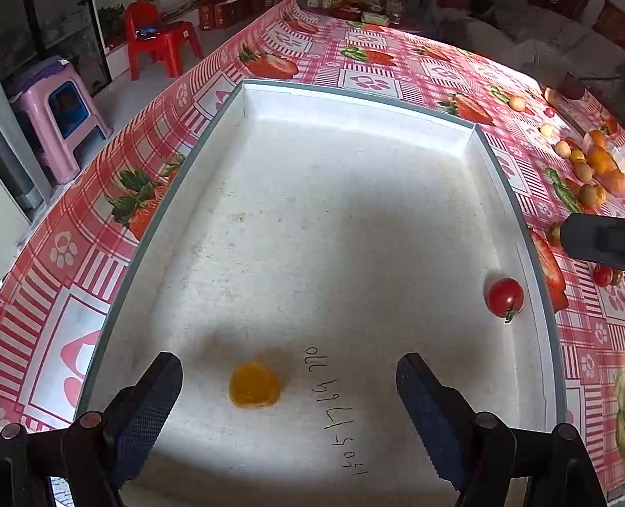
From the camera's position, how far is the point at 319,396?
0.126 m

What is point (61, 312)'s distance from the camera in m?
0.116

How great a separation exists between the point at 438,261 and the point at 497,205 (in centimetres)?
6.8

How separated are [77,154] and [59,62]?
18.52 inches

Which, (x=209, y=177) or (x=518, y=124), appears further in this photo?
(x=518, y=124)

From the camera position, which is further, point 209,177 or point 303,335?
point 209,177

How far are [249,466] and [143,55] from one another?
2.366m

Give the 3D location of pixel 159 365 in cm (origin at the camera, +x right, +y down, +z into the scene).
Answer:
(-5.1, 3.8, 9.1)

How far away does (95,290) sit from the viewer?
0.441 ft

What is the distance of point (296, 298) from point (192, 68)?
199 mm

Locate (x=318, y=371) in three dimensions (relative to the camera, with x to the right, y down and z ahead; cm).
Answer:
(0.3, 5.3, 13.3)

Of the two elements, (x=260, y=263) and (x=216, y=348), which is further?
(x=260, y=263)

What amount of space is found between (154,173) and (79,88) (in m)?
1.294

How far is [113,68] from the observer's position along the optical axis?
1414mm

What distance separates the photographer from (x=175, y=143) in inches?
7.98

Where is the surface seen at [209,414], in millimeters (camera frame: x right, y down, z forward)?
(-44, 69, 116)

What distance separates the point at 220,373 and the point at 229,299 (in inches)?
1.48

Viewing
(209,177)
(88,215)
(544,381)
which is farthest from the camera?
(209,177)

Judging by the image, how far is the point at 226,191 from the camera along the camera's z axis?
0.193 m

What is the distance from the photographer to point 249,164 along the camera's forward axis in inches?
8.32

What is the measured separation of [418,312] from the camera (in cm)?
15.6

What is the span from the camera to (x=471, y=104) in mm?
341

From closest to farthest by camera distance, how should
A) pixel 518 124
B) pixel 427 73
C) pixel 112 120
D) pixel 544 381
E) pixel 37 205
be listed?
pixel 544 381
pixel 518 124
pixel 427 73
pixel 37 205
pixel 112 120
